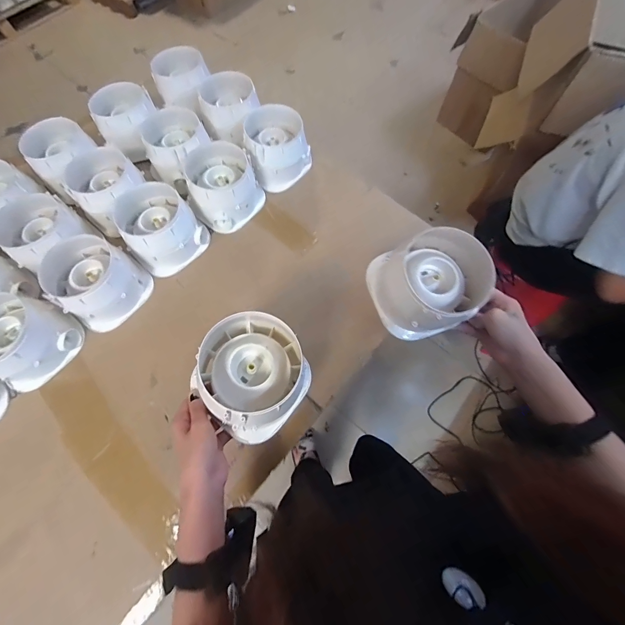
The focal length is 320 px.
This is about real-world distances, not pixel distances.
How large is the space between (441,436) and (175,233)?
1.311 m

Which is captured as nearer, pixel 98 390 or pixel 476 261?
pixel 476 261

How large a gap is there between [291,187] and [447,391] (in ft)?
3.804

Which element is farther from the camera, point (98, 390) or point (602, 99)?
point (602, 99)

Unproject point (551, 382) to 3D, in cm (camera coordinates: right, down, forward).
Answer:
(29.1, 8.4, 41.1)

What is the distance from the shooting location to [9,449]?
1.560ft

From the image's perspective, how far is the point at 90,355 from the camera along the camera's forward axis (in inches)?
20.79

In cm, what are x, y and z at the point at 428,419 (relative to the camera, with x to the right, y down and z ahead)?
(48.5, 44.6, 139.8)

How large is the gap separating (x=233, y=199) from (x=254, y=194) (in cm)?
6.5

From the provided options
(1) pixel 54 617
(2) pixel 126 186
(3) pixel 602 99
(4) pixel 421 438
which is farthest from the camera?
(4) pixel 421 438

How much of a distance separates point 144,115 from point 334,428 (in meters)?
1.253

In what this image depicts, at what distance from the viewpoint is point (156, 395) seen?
50.6 cm

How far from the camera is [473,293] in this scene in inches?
18.08

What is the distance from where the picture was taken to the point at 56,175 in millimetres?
581

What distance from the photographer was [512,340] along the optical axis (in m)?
0.430

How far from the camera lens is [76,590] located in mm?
426

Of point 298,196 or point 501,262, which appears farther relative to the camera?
point 501,262

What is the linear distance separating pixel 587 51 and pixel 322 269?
110.9cm

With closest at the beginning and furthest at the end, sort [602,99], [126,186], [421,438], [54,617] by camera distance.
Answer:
[54,617]
[126,186]
[602,99]
[421,438]

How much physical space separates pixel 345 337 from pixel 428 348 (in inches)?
38.76

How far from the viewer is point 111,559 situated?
0.453 metres

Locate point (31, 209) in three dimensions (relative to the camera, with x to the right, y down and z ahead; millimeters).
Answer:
(-531, -195, 562)

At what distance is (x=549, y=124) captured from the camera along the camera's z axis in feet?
3.707
